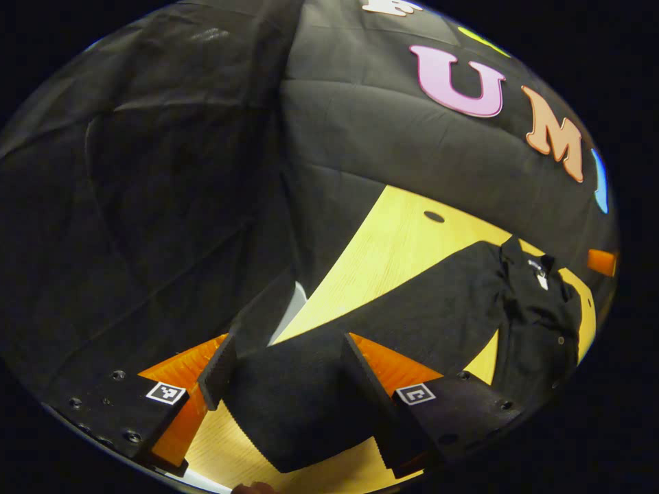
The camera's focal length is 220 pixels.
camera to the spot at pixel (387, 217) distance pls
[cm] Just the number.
41.1
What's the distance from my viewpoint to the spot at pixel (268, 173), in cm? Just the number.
67.3
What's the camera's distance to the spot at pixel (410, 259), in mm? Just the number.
297
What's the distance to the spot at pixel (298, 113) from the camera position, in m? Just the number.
0.592
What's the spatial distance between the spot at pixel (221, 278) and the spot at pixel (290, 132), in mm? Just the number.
579
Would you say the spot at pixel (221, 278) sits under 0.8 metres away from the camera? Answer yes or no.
yes
